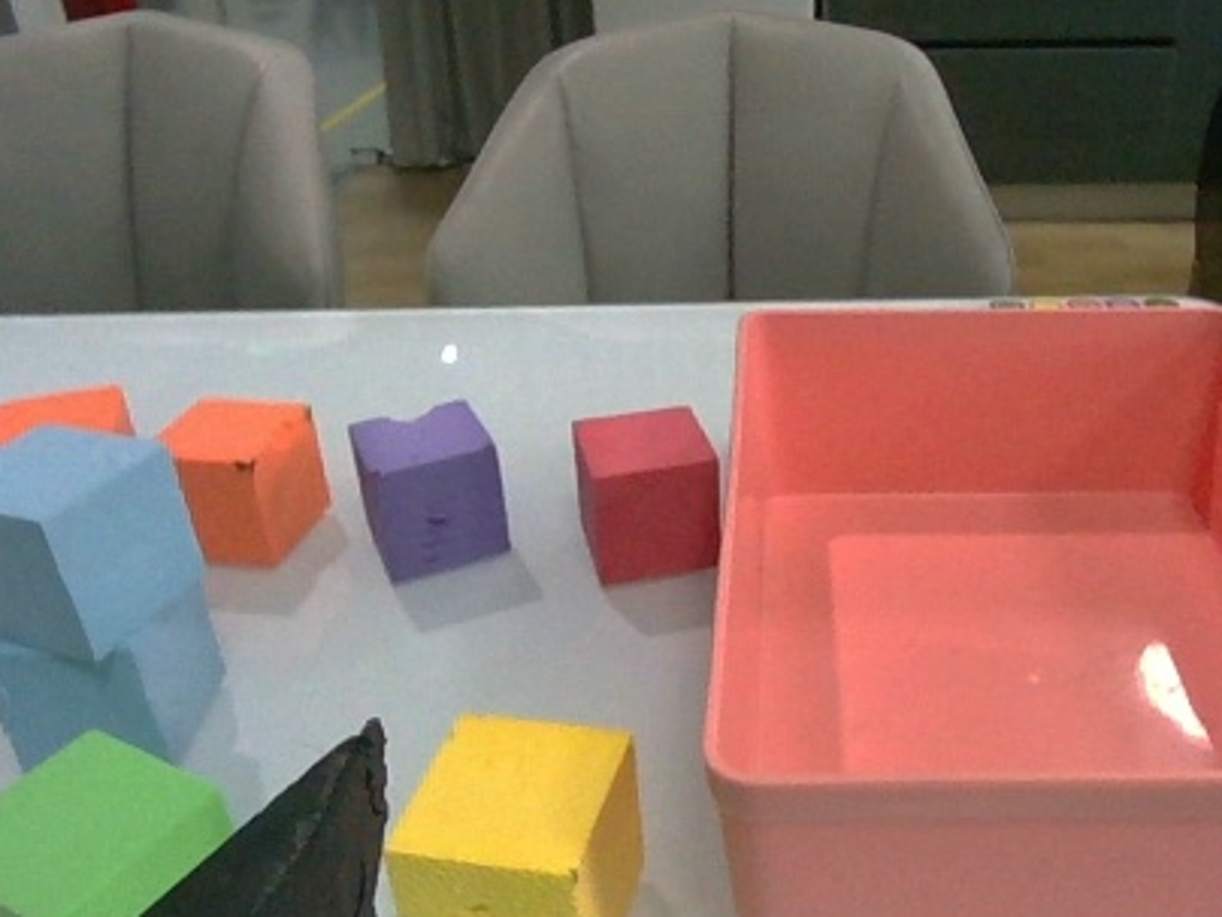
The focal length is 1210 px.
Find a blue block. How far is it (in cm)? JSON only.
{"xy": [58, 534], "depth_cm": 40.9}
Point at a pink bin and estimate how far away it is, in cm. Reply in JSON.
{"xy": [1081, 618], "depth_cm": 54.5}
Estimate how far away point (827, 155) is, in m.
1.028
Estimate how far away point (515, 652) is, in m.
0.536
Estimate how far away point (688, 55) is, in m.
1.021
